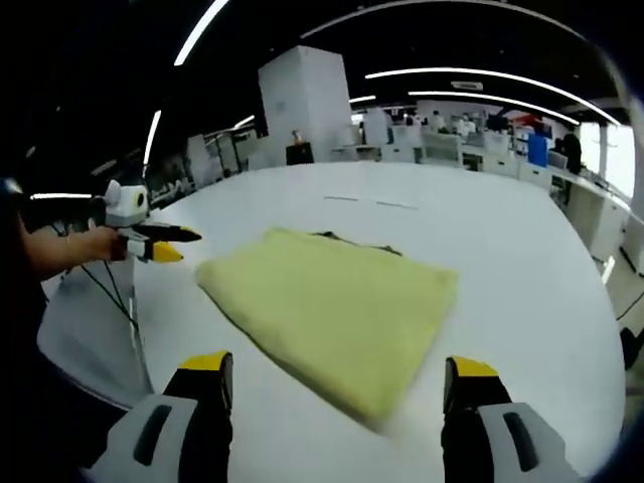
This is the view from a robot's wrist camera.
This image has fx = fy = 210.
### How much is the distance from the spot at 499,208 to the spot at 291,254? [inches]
~19.9 inches

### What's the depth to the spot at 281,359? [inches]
~7.4 inches

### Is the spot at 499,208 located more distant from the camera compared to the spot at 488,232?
yes

